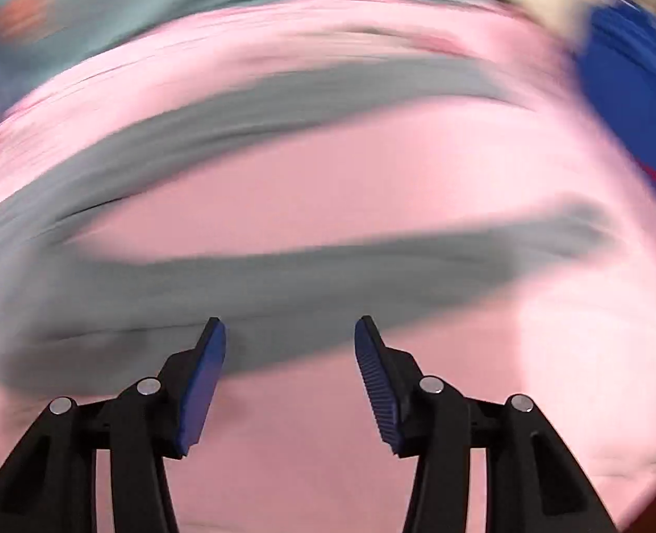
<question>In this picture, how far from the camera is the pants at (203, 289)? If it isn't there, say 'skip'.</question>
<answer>~20.6 centimeters</answer>
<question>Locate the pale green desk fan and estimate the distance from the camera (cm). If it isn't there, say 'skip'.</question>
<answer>skip</answer>
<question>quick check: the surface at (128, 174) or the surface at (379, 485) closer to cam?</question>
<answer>The surface at (379, 485)</answer>
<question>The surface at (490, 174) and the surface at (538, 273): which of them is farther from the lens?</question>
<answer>The surface at (490, 174)</answer>
